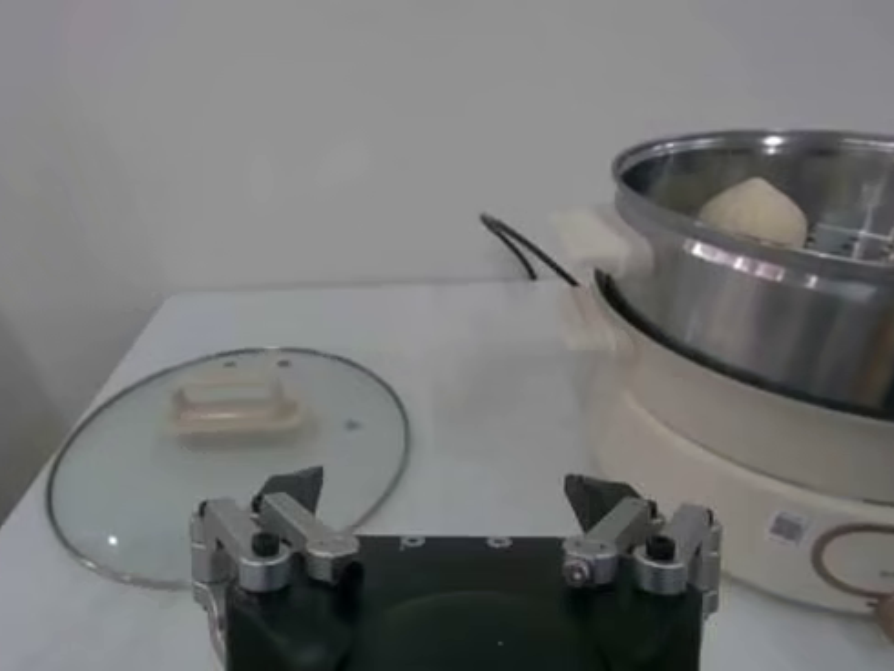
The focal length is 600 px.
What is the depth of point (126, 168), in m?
0.68
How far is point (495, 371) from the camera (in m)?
0.59
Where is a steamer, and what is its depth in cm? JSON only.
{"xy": [812, 276], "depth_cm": 27.0}
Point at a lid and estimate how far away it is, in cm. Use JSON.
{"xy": [230, 447], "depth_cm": 49.1}
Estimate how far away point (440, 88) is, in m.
0.65
